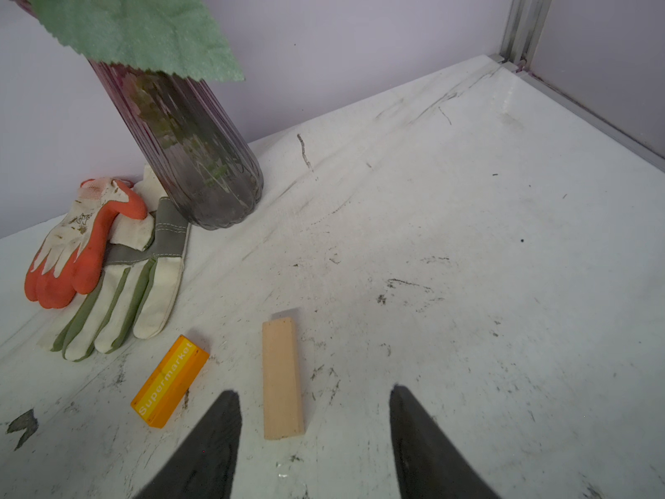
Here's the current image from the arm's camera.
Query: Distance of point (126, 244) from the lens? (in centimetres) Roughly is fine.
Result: about 30cm
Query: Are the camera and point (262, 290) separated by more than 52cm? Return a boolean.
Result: false
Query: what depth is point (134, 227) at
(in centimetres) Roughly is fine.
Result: about 31cm
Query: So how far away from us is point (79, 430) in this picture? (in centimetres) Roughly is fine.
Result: about 22cm
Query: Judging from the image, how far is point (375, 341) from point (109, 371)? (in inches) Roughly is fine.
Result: about 9in
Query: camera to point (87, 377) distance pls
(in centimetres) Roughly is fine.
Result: about 24cm
